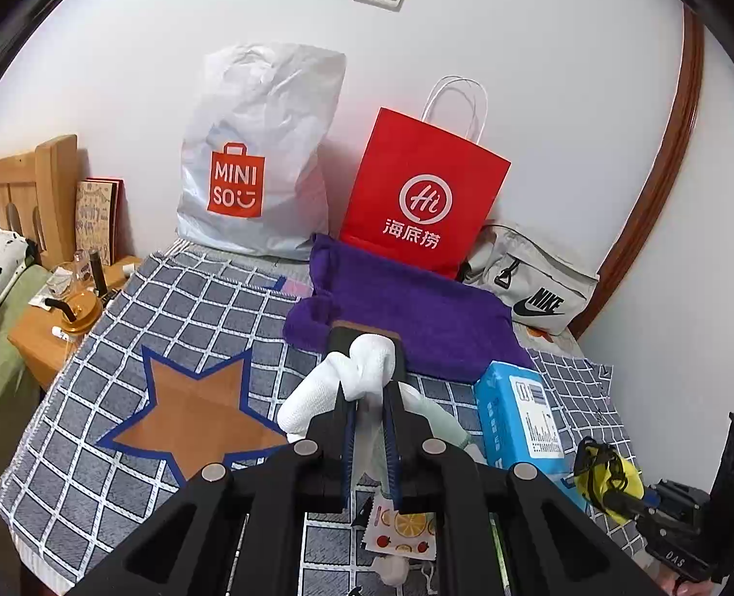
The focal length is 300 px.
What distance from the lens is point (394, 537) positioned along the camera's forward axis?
178 mm

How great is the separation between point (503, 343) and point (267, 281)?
0.39 meters

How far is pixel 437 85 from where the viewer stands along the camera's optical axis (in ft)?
1.43

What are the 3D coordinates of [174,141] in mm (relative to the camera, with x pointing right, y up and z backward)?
(-404, 338, -467)

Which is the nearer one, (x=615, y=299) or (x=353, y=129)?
(x=353, y=129)

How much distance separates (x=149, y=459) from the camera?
17.6 cm

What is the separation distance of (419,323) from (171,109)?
2.139 feet

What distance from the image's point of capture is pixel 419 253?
1.671ft

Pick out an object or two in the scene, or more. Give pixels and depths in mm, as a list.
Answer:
- purple towel (420, 311): 475 mm
- grey Nike pouch (531, 287): 522 mm
- checked blanket (187, 297): 335 mm
- red paper bag (425, 191): 444 mm
- white Miniso bag (256, 156): 326 mm
- blue tissue pack (517, 413): 286 mm

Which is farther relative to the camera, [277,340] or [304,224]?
[304,224]

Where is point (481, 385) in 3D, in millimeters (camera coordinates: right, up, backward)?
(151, -114, -358)

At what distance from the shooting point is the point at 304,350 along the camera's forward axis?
1.114 ft

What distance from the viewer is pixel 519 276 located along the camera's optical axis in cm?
52.4

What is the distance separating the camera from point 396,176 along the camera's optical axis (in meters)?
0.43

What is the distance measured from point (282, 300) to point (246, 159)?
0.20 metres

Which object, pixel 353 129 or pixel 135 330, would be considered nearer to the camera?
pixel 135 330

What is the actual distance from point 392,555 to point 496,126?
0.67 m

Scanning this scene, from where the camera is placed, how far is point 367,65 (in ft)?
1.36
